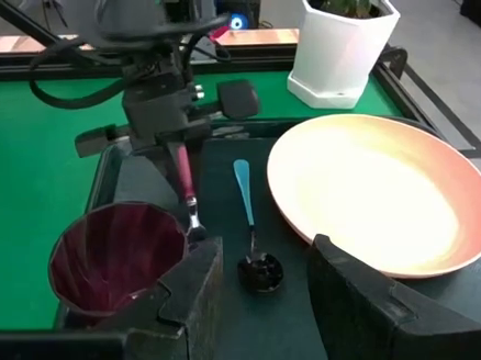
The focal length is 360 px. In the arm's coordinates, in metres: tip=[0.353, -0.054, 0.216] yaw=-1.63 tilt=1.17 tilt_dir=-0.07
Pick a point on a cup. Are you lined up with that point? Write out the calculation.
Cup: pixel (113, 262)
Where the gripper would land if lowered vertically: below the image
Gap right in the image ≈ -0.107 m
Gap up in the image ≈ 0.101 m
Image right, in the arm's axes = (cos(yaw), sin(yaw)) = (cos(-1.63), sin(-1.63)) = (-0.059, -0.998)
Image up, in the arm's axes = (-sin(yaw), cos(yaw)) = (0.998, -0.059)
Move = gap right * image right + gap up * image up = -0.107 * (-0.059, -0.998) + 0.101 * (0.998, -0.059) = (0.107, 0.101) m
New position = tip + move = (0.353, -0.054) + (0.107, 0.101) = (0.460, 0.047) m
Distance to move = sqrt(0.107^2 + 0.101^2) = 0.147 m
Lined up (within 0.02 m)? 0.147 >= 0.02, so no
